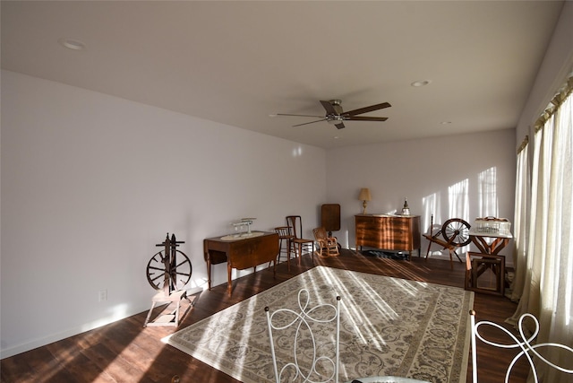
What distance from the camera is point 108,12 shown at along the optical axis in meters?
1.77

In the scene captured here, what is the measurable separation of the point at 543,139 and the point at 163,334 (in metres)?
3.84

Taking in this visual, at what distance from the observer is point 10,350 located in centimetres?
251

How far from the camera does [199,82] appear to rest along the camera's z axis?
113 inches

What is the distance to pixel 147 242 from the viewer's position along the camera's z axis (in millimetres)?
3531

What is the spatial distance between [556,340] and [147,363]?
2906 mm

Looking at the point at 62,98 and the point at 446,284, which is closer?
the point at 62,98

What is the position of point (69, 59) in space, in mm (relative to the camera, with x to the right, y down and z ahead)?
(-1779, -1078, 2383)

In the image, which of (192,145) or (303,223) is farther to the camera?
(303,223)

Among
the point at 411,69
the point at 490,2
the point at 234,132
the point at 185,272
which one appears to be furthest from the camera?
the point at 234,132

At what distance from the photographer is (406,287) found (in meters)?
4.03

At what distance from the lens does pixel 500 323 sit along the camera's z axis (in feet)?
9.63

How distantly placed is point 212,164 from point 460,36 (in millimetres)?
3382

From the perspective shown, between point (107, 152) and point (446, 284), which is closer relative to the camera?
point (107, 152)

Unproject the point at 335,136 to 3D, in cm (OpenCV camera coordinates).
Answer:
(95, -106, 566)

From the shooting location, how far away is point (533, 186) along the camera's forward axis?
2.88 meters

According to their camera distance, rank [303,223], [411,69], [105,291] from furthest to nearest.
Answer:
[303,223], [105,291], [411,69]

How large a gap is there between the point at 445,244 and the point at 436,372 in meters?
3.65

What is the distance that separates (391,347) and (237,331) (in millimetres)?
1431

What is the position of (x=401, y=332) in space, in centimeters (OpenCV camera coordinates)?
(110, 134, 278)

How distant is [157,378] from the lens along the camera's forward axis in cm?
216

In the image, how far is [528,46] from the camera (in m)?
2.23

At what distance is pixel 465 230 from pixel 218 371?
522 centimetres
